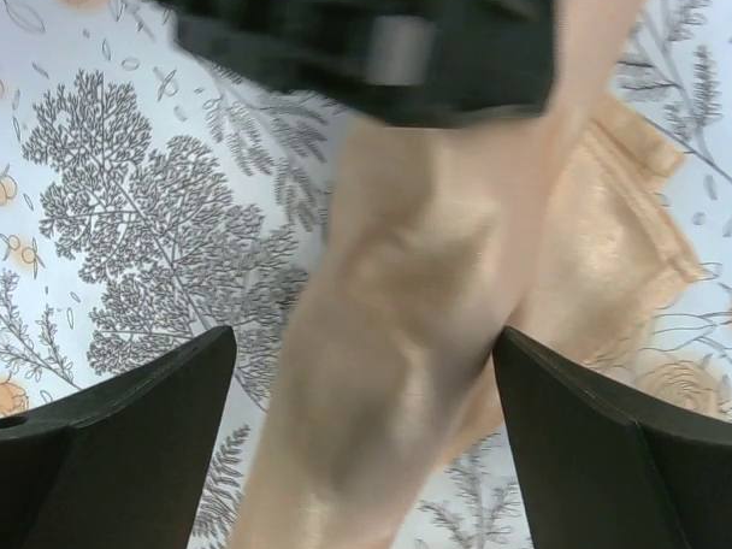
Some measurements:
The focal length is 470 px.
- What's the distance from my viewpoint to point x=707, y=194, in millimeters?
= 155
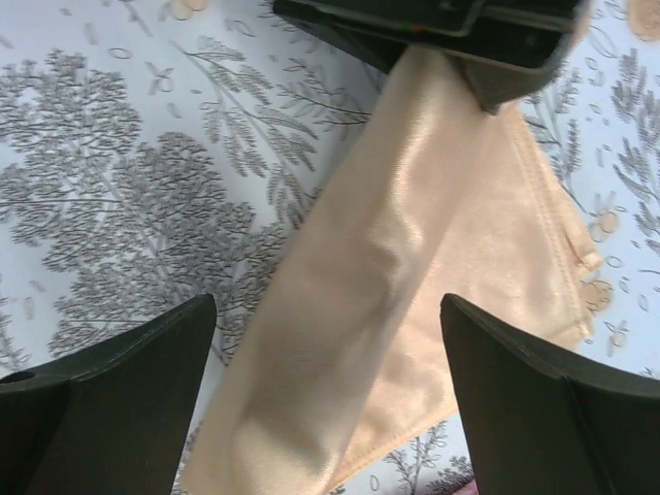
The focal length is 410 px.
- What's the distance from my viewpoint to point x=61, y=398, in millimeters?
= 65
